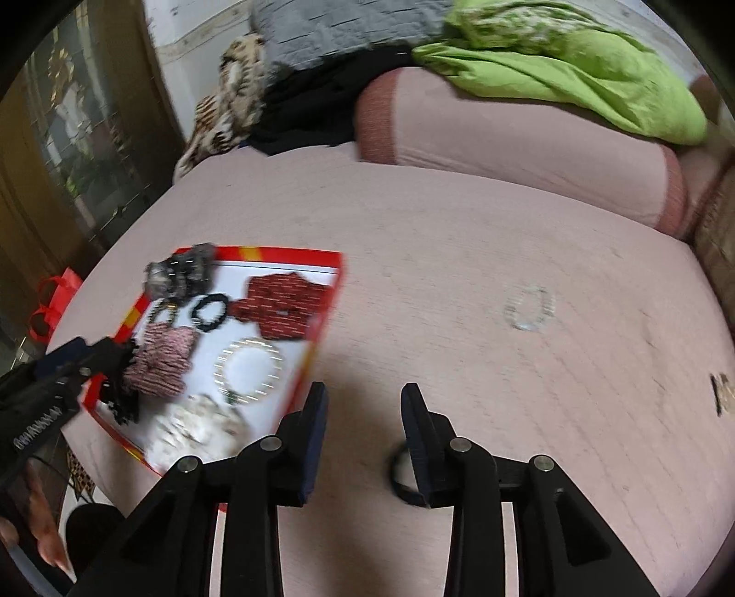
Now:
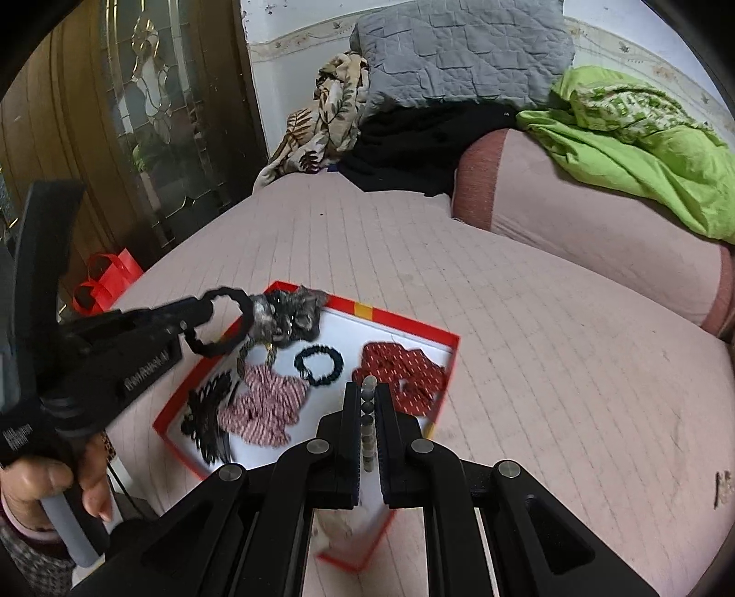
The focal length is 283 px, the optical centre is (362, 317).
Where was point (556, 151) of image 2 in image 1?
[452, 73]
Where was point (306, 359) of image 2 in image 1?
[200, 310]
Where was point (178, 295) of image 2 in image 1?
[107, 291]
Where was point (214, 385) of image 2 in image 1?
[122, 351]
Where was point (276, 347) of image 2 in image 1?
[177, 306]
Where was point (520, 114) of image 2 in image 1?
[414, 49]
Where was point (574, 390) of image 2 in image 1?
[500, 293]
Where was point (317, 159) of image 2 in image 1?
[225, 138]
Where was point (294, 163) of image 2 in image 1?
[206, 147]
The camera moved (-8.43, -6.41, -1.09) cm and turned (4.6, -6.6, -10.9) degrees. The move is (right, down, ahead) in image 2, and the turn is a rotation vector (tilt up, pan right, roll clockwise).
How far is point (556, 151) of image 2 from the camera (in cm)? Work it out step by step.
In image 1: (452, 73)
Lens distortion: too large to triangulate
Depth by eye ~ 38.5 cm
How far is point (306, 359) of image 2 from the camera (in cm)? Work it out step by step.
In image 1: (200, 310)
Lens distortion: too large to triangulate
Depth by eye ~ 32.2 cm
